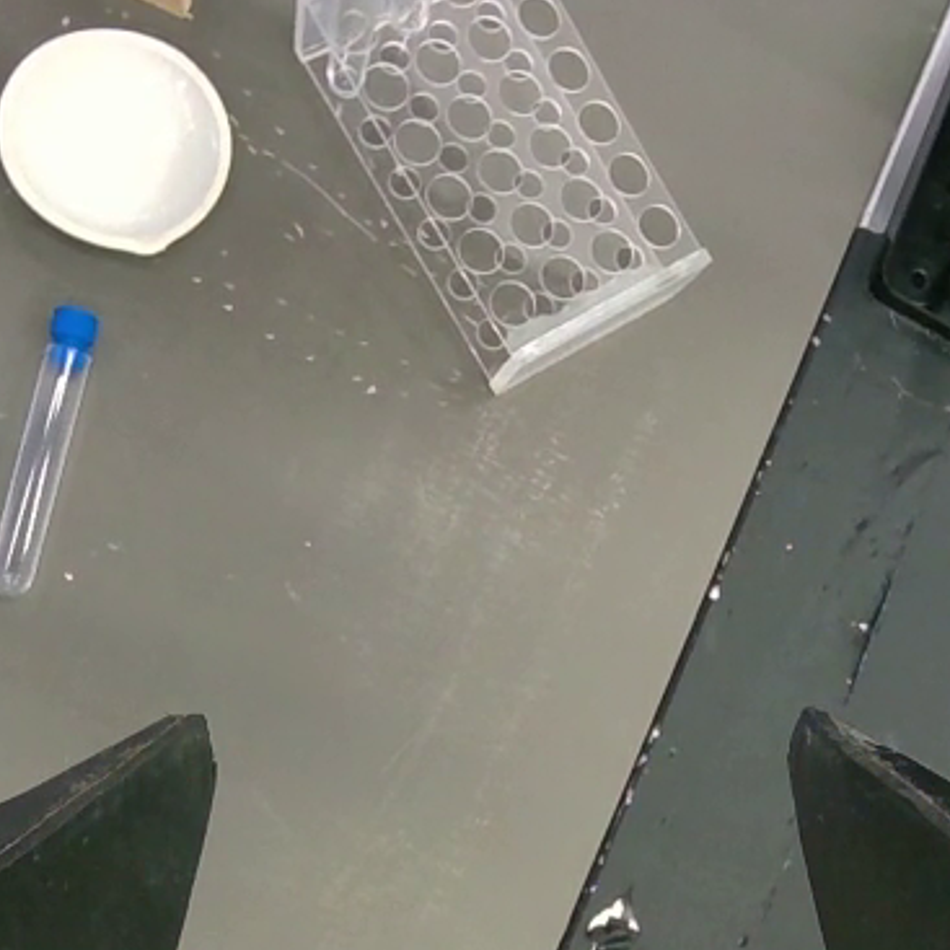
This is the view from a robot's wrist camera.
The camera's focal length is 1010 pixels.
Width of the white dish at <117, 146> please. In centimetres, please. 6.5
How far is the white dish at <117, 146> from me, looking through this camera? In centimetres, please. 30.4
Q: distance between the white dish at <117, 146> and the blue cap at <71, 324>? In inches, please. 2.2
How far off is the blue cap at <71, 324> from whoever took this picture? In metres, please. 0.301
